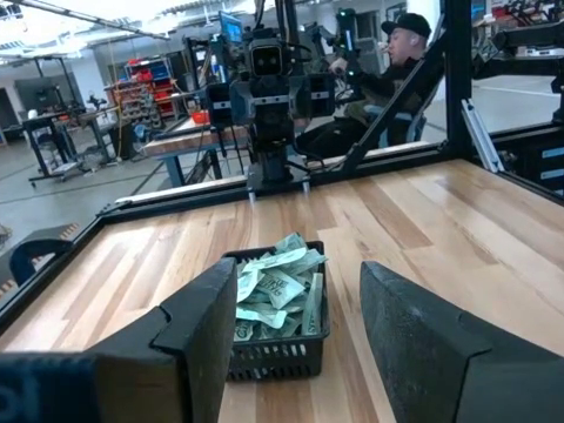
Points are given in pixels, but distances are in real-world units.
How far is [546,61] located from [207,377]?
935 millimetres

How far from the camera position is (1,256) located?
3.275 metres

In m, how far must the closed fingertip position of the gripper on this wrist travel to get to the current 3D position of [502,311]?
0.310

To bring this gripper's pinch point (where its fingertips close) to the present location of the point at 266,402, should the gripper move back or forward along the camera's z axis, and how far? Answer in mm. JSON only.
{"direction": "forward", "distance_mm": 187}

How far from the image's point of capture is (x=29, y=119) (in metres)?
4.471

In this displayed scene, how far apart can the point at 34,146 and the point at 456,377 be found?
18.094ft

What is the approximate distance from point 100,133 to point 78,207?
1288 mm

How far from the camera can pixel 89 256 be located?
0.630m

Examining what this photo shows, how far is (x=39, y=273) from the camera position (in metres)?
0.567

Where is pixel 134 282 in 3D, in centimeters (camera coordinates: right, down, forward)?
(-20.4, 9.8, 51.8)

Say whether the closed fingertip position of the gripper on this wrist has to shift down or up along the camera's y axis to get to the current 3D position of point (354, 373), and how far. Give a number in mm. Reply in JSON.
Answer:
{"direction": "down", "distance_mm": 111}

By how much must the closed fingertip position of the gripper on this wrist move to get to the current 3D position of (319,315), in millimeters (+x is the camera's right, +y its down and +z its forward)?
(22, 61, 189)

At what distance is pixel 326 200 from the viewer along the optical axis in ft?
2.215

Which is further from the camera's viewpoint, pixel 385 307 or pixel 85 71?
pixel 85 71

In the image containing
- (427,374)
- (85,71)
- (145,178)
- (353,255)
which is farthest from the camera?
(85,71)

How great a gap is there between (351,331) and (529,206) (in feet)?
1.102

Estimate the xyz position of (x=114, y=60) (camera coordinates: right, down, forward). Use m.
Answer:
(-2.002, -1.802, 4.473)

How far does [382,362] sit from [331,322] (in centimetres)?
28.8

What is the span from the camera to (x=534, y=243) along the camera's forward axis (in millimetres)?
433

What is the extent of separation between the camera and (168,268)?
542mm

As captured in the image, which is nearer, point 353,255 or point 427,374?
point 427,374

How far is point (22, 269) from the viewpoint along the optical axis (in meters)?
0.607

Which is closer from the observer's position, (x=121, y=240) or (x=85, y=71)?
(x=121, y=240)

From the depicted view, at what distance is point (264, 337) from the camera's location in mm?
296

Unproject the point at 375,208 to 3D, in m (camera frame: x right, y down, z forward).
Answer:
(0.146, -0.004, 0.604)

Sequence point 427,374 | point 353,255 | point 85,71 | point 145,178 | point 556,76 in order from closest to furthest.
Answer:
point 427,374 → point 353,255 → point 556,76 → point 145,178 → point 85,71

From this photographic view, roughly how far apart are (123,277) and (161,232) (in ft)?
0.493
